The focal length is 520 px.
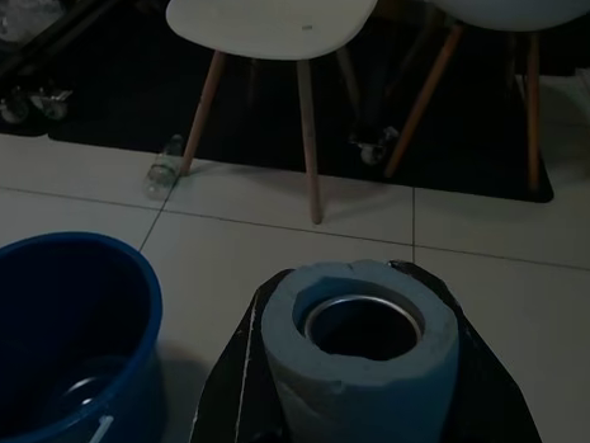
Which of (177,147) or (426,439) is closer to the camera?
(426,439)

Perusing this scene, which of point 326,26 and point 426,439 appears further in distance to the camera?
point 326,26

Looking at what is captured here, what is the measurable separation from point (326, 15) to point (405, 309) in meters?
1.01

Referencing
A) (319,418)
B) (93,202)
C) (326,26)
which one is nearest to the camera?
(319,418)

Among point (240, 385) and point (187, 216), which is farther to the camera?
point (187, 216)

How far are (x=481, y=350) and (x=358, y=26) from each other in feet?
3.13

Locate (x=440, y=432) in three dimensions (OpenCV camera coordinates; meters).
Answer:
(0.018, 0.026, 0.066)

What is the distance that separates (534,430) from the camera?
2.67 inches

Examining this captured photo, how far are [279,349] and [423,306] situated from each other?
0.02 meters

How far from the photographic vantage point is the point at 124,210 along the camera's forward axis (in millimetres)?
1179

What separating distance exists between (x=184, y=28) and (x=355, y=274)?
39.07 inches

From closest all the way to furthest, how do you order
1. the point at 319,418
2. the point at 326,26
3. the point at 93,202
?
the point at 319,418 → the point at 326,26 → the point at 93,202

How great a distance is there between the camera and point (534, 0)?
960mm

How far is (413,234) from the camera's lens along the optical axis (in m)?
1.15

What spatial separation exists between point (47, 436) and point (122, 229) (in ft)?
2.06

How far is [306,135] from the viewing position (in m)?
1.08

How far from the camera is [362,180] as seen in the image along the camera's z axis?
4.170 feet

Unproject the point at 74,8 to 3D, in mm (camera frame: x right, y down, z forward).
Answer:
(-687, -662, 1573)

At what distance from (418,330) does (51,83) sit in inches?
59.47

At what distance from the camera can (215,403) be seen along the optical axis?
0.07m

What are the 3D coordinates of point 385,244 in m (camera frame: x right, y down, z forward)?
(0.195, 0.049, 1.127)

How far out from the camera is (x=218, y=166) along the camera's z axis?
4.232ft

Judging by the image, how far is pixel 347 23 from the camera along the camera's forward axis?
37.55 inches
